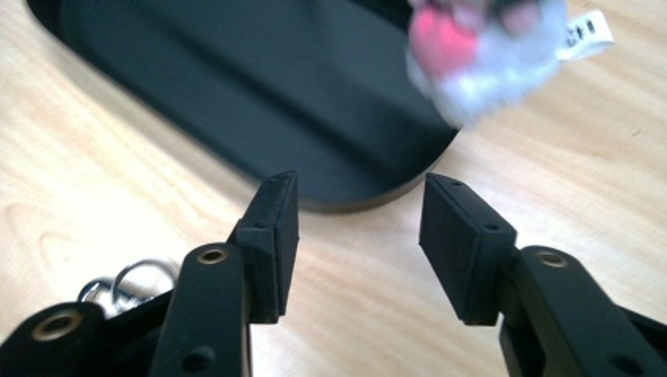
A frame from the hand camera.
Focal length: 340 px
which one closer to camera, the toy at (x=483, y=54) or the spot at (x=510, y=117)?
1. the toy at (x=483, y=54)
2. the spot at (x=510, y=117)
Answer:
1.
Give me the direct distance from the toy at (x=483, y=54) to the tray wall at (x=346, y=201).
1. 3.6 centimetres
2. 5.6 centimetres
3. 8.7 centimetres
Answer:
3.
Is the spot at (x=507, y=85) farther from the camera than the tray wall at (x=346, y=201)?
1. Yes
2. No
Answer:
2.
